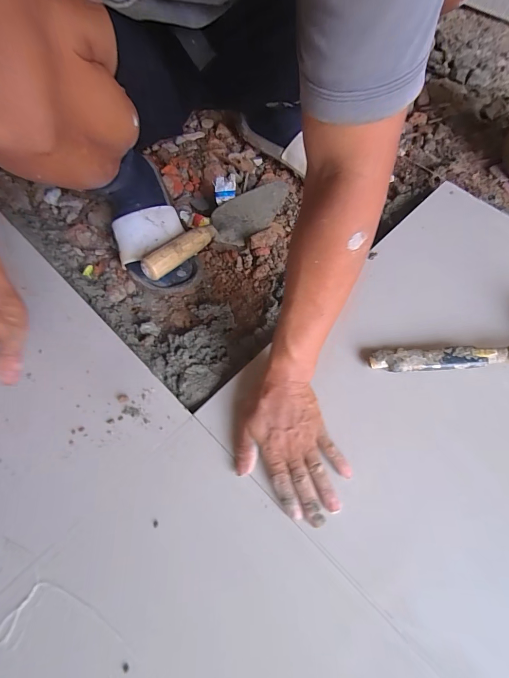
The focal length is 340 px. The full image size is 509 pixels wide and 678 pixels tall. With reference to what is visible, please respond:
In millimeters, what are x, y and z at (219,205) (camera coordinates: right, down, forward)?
(-61, -231, 588)

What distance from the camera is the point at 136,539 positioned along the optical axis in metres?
0.346

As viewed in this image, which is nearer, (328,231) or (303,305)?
(328,231)

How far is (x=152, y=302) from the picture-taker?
0.524m

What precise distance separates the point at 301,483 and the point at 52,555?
0.852 ft

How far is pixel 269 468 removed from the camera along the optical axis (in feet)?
1.215

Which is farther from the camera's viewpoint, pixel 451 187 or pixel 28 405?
pixel 451 187

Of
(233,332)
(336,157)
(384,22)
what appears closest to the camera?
(384,22)

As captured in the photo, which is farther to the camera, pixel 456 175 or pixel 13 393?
pixel 456 175

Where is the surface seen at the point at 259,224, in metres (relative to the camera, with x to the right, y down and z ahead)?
(0.008, -0.195, 0.576)

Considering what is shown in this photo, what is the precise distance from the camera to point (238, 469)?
14.61 inches

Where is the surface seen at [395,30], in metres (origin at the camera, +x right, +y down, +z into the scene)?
(0.083, -0.182, 0.200)

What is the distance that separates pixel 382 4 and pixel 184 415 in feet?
1.269

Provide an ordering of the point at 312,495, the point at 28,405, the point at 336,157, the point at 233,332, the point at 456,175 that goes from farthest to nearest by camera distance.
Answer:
the point at 456,175, the point at 233,332, the point at 28,405, the point at 312,495, the point at 336,157

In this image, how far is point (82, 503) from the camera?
1.180 feet

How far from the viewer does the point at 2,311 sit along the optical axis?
35.1cm

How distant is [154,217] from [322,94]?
0.327 meters

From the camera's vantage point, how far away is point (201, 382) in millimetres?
435

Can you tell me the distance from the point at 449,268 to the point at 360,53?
0.442 m

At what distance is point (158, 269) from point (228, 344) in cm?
14.1

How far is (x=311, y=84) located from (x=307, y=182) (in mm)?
76

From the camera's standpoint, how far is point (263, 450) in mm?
370

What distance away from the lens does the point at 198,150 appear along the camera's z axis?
68.3 cm
